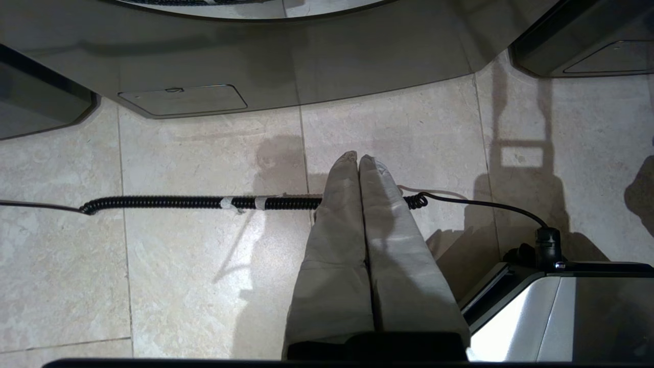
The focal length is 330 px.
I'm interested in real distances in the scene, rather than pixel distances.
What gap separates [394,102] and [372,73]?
126mm

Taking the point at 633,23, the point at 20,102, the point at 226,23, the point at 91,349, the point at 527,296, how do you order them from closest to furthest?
the point at 226,23 → the point at 527,296 → the point at 633,23 → the point at 20,102 → the point at 91,349

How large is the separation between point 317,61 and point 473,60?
269 millimetres

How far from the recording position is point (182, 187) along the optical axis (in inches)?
23.56

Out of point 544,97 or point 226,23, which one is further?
point 544,97

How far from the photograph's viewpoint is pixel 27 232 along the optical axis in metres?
0.59

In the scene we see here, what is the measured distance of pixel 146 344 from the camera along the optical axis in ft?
1.91

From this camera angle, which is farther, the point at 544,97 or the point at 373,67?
the point at 544,97

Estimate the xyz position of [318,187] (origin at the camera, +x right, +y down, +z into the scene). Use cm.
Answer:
(-1.6, 0.2, 60.7)

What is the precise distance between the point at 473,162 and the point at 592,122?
239 millimetres

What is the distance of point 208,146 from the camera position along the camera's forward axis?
0.60m

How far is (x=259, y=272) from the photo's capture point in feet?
1.95

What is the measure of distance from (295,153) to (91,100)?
363 millimetres

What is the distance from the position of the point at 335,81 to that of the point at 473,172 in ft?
1.01

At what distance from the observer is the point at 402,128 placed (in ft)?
2.02

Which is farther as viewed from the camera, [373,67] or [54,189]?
[54,189]

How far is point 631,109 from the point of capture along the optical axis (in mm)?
624

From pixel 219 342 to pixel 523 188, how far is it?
0.61 meters

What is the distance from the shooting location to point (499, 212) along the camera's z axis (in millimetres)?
607

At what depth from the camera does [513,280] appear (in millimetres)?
368

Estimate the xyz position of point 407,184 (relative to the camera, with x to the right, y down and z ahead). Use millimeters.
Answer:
(145, -4, 609)

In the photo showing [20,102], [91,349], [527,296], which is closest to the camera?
[527,296]

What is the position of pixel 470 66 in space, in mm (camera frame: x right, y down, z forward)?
(241, -201, 561)
